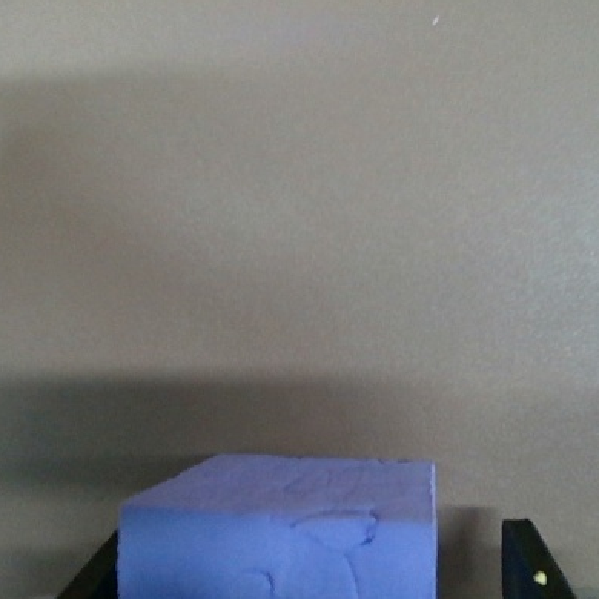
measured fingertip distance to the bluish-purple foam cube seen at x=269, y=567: 2.5 inches
